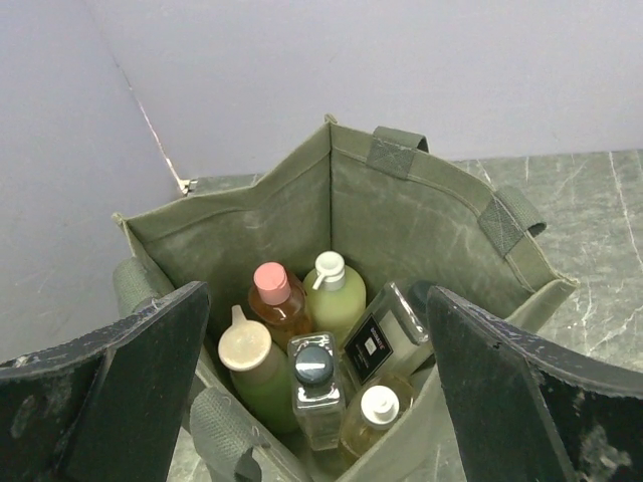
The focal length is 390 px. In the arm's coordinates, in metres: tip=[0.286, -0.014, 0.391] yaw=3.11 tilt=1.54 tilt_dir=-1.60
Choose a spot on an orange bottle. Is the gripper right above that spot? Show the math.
Orange bottle: at (277, 295)
Spot straight below the gripper: (341, 437)
Offset right in the image ≈ -0.057 m
Offset up in the image ≈ 0.114 m
Image right, in the arm's axes = (cos(yaw), sin(yaw)) = (cos(3.11), sin(3.11)) = (-1.000, 0.032)
Image up, in the arm's axes = (-sin(yaw), cos(yaw)) = (-0.032, -1.000)
Move = offset right × image right + offset up × image up = -0.057 × (-1.000, 0.032) + 0.114 × (-0.032, -1.000) = (0.053, -0.116) m
Goal = tip + move = (0.286, -0.014) + (0.053, -0.116) = (0.339, -0.130) m
Length of the move = √(0.053² + (-0.116)²) = 0.128 m
Lined up (within 0.02 m)? 0.128 ≥ 0.02, so no
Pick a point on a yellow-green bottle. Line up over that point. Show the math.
Yellow-green bottle: at (336, 290)
Spot straight below the gripper: (341, 437)
Offset right in the image ≈ -0.004 m
Offset up in the image ≈ 0.152 m
Image right, in the arm's axes = (cos(yaw), sin(yaw)) = (cos(3.11), sin(3.11)) = (-1.000, 0.032)
Image up, in the arm's axes = (-sin(yaw), cos(yaw)) = (-0.032, -1.000)
Move = offset right × image right + offset up × image up = -0.004 × (-1.000, 0.032) + 0.152 × (-0.032, -1.000) = (-0.001, -0.152) m
Goal = tip + move = (0.286, -0.014) + (-0.001, -0.152) = (0.285, -0.166) m
Length of the move = √((-0.001)² + (-0.152)²) = 0.152 m
Lined up already (within 0.02 m)? 0.152 ≥ 0.02, so no
